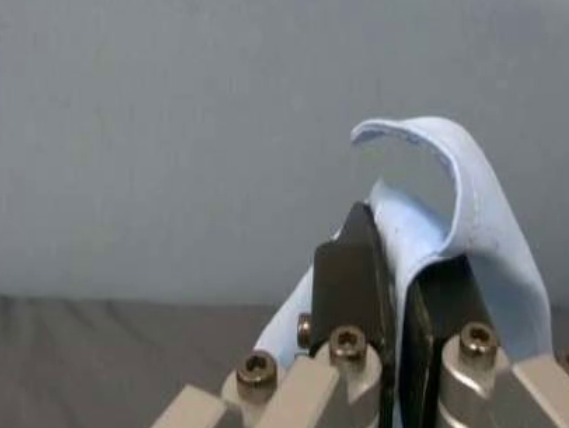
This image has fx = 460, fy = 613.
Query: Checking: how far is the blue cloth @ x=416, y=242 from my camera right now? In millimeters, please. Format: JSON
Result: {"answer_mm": 116}
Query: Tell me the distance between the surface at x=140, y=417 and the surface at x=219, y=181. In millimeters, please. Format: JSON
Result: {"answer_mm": 214}
